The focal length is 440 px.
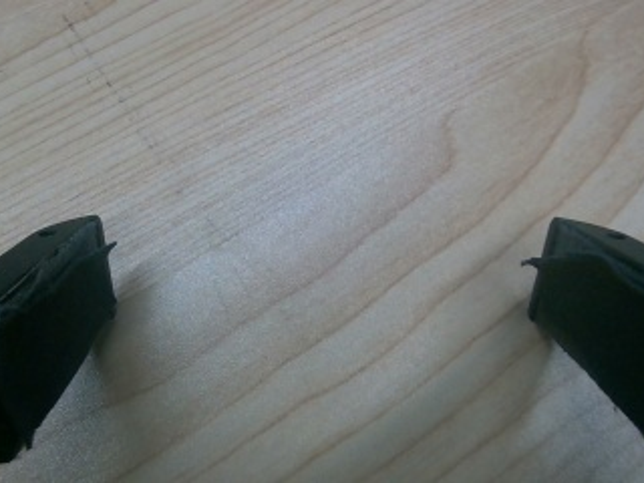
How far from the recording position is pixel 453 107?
123 millimetres

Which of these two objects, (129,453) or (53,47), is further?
(53,47)

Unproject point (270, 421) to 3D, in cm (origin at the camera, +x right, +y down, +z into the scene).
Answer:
(-1.1, 3.7, 9.0)

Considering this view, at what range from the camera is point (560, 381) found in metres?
0.099

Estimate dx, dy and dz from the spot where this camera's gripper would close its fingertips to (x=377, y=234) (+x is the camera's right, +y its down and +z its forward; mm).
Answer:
(12, -4, -5)

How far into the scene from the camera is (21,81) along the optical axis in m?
0.113

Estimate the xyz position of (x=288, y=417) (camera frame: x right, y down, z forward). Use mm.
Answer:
(-7, 37, 90)

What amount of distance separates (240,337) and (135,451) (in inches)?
1.21

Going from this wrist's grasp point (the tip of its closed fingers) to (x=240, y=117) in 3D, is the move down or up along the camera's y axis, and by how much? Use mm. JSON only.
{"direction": "up", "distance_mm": 35}

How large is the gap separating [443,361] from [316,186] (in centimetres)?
5.0

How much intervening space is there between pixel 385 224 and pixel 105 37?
9.6 cm

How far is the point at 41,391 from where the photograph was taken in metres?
0.061

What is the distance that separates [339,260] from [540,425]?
0.055m

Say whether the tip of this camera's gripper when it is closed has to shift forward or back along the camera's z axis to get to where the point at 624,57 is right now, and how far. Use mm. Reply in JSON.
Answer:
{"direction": "forward", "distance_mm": 23}

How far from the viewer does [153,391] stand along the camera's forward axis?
8.9 centimetres

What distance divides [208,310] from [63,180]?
0.050 m

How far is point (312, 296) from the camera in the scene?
10.0cm

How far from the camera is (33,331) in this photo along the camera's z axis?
59mm

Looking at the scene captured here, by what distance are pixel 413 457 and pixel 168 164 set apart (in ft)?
0.288

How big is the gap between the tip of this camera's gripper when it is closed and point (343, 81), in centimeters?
4.8

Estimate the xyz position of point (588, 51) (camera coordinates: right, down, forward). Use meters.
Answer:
(0.079, -0.056, 0.135)

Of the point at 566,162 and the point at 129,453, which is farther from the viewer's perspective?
the point at 566,162

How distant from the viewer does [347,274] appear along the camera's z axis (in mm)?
103

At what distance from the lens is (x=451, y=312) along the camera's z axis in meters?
0.102
